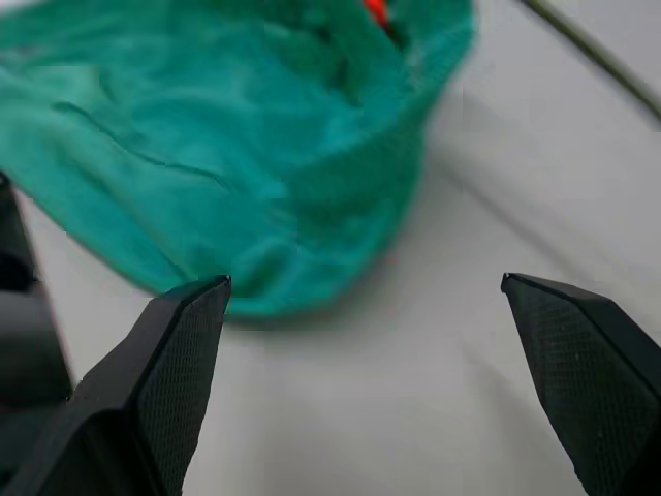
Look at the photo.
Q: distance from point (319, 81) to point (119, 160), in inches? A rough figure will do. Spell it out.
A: Four inches.
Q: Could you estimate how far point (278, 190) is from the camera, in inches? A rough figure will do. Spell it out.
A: Seven inches.
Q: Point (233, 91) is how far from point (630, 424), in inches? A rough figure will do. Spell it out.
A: Nine inches.
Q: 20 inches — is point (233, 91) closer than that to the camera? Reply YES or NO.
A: YES.
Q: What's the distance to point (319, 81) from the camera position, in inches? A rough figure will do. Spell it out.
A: Nine inches.
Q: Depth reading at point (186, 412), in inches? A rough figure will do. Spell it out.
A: Three inches.
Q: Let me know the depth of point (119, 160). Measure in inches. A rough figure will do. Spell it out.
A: Seven inches.
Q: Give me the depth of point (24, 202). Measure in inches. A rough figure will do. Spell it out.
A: Seven inches.
